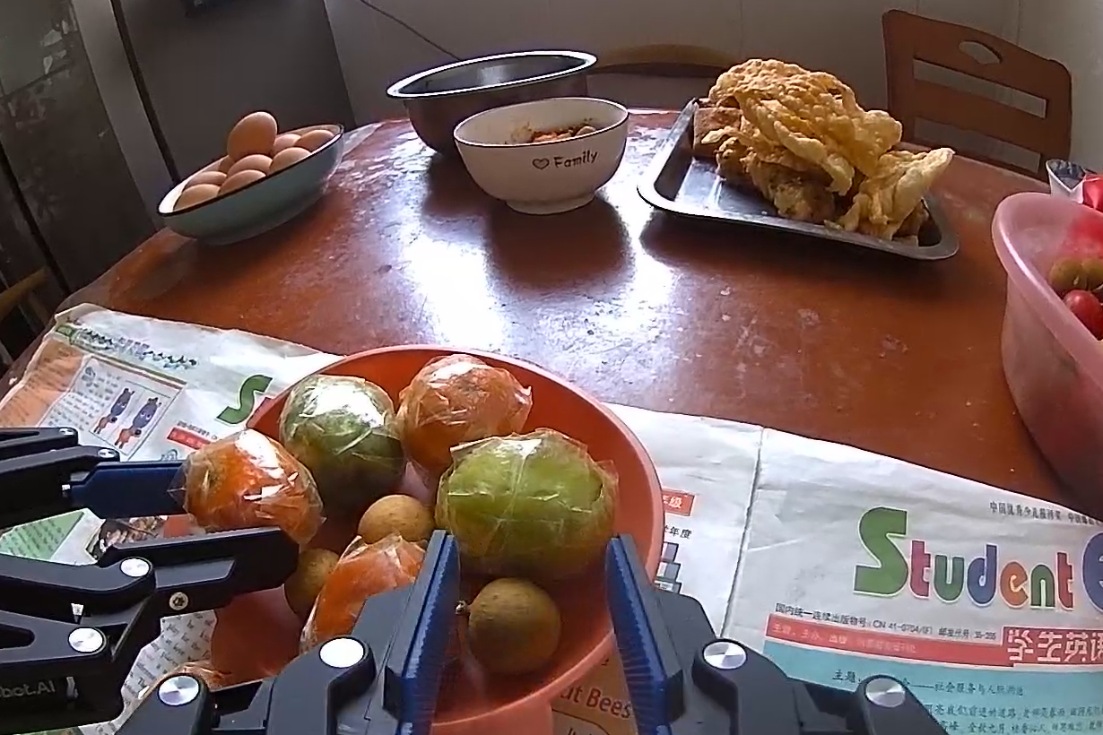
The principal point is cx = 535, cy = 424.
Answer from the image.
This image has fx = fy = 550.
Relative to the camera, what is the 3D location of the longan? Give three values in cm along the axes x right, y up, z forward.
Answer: (-0.5, -5.1, 12.8)
